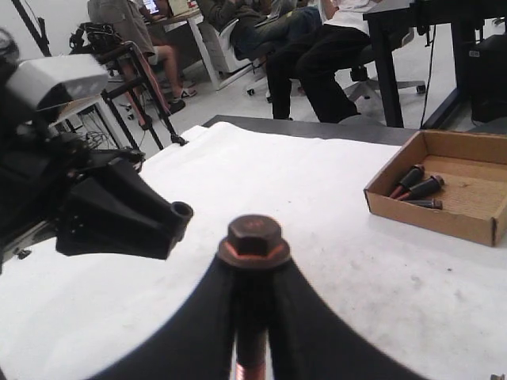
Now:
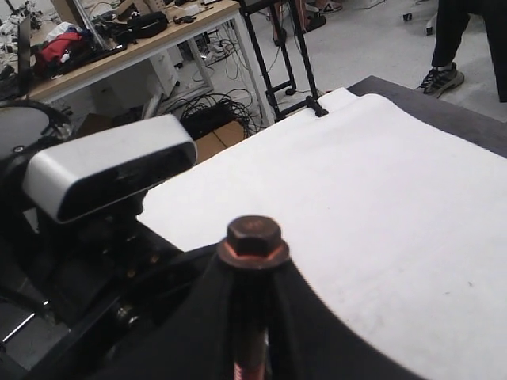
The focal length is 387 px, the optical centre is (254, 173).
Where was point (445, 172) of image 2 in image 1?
[270, 153]
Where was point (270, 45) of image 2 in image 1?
[138, 129]
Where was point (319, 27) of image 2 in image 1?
[180, 109]
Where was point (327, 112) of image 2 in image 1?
[188, 141]
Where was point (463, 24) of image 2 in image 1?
[289, 86]
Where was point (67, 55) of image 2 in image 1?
out of view
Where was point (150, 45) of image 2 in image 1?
hidden
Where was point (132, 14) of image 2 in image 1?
out of view
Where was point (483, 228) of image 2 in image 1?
[294, 174]
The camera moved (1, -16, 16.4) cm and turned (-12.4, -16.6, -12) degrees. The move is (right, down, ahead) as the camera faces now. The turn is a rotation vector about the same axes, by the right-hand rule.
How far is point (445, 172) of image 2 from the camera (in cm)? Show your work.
Same point in image 1: (270, 153)
Lens distortion: small
Without the rotation = (270, 153) rotated by (12.4, 16.6, 12) degrees = (403, 80)
Shift in y = 80 − 172 = -92 px
Pixels from centre = 80 − 173 = -93 px
Depth = (focal length × move down − pixels from centre × move ahead) / shift = (387 × (-16) − (-93) × 16.4) / (-92) = (-6192 − (-1525.2)) / (-92) = -4666.8 / (-92) = 50.7 cm
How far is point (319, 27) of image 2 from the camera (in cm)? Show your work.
Same point in image 1: (180, 109)
Lens distortion: small
Without the rotation = (180, 109) rotated by (12.4, 16.6, 12) degrees = (317, 16)
Shift in y = 16 − 27 = -11 px
Pixels from centre = 16 − 173 = -157 px
Depth = (focal length × move down − pixels from centre × move ahead) / shift = (387 × (-16) − (-157) × 16.4) / (-11) = (-6192 − (-2574.8)) / (-11) = -3617.2 / (-11) = 328.8 cm
